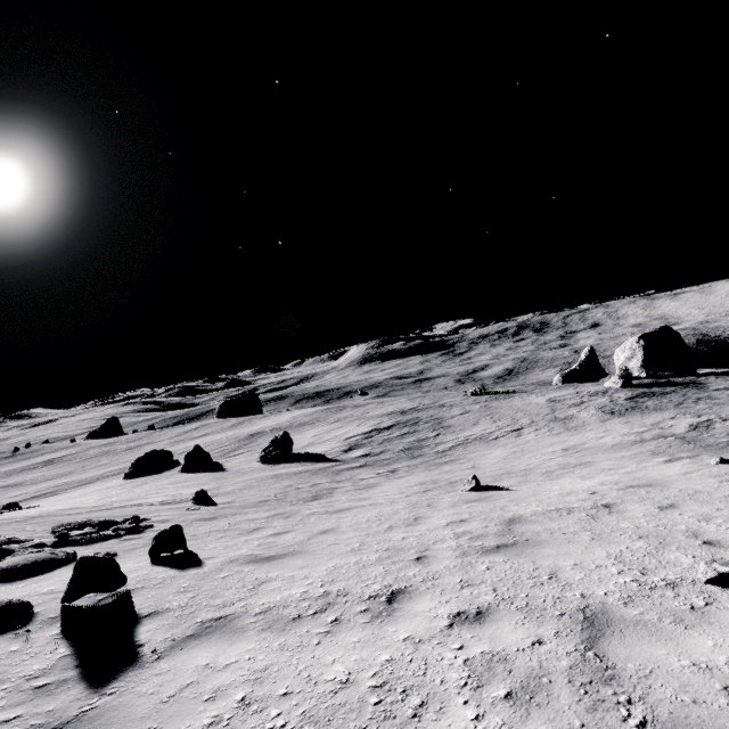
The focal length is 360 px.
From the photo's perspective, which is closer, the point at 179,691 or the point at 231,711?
the point at 231,711

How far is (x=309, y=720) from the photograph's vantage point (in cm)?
262

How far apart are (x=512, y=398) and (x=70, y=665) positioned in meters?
40.9

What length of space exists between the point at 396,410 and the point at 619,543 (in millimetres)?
39059

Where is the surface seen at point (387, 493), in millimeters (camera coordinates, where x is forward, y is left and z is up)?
(13180, -844, -4675)

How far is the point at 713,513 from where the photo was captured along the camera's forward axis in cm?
649

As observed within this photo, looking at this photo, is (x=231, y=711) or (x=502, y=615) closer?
(x=231, y=711)

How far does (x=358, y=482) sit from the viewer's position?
53.6ft

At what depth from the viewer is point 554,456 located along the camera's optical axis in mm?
15992

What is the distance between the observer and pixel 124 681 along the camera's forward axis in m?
3.36

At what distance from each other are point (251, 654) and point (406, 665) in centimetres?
156

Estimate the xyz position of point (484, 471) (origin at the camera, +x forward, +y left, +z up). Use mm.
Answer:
(15094, -4976, -4410)

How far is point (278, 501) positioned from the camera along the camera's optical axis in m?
13.9

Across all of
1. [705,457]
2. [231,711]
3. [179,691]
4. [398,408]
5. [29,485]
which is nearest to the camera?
[231,711]

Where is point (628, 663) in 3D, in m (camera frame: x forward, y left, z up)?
(2.87, -2.07, -2.35)

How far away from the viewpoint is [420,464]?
18.7 metres

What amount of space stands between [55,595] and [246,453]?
105 feet

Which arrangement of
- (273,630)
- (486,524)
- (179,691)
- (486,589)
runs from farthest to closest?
(486,524) > (486,589) > (273,630) > (179,691)

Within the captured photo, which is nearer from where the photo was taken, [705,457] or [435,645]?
[435,645]

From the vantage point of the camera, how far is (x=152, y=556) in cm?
755

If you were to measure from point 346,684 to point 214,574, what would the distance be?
3927mm

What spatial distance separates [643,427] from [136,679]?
73.1 feet

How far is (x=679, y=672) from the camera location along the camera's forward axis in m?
2.70
